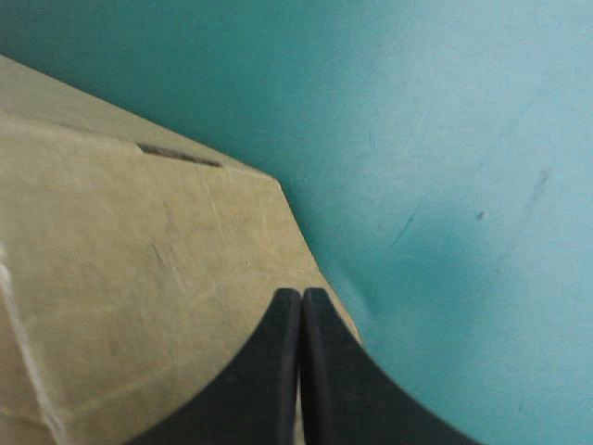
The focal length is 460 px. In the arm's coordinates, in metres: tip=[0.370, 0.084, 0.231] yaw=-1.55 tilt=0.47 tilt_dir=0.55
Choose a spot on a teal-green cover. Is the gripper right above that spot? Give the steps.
Teal-green cover: at (446, 139)
Where the gripper would land: (363, 266)
Error right in the image ≈ 0.047 m
Error up in the image ≈ 0.076 m
Image right, in the arm's axes = (cos(yaw), sin(yaw)) = (cos(-1.55), sin(-1.55)) = (0.021, -1.000)
Image up, in the arm's axes = (-sin(yaw), cos(yaw)) = (1.000, 0.021)
Move = error right × image right + error up × image up = 0.047 × (0.021, -1.000) + 0.076 × (1.000, 0.021) = (0.077, -0.045) m
Goal = tip + move = (0.370, 0.084) + (0.077, -0.045) = (0.447, 0.039) m
Distance to move = √(0.077² + (-0.045)²) = 0.089 m
Lined up (within 0.02 m)? 0.089 ≥ 0.02, so no
